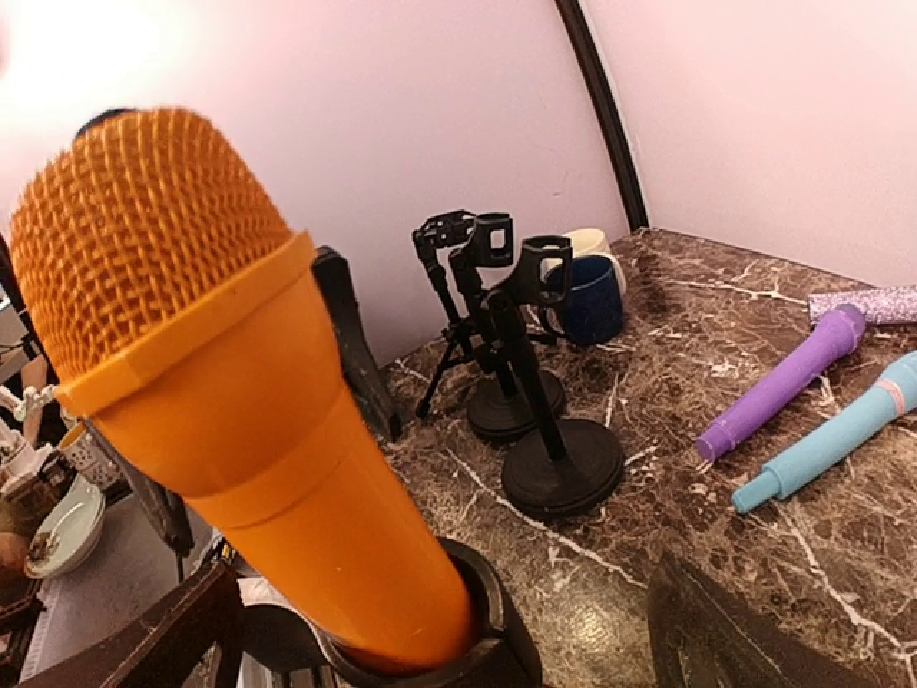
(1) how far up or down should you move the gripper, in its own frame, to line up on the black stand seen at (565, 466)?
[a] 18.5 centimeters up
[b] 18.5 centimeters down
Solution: [b]
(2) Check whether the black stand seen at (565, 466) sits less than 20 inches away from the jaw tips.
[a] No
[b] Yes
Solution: [b]
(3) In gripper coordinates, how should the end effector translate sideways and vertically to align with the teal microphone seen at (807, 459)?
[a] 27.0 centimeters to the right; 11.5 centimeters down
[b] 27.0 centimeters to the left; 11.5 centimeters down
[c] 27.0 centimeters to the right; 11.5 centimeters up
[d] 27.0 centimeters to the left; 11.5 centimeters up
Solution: [a]
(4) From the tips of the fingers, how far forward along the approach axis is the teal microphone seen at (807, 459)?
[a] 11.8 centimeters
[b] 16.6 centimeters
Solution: [b]
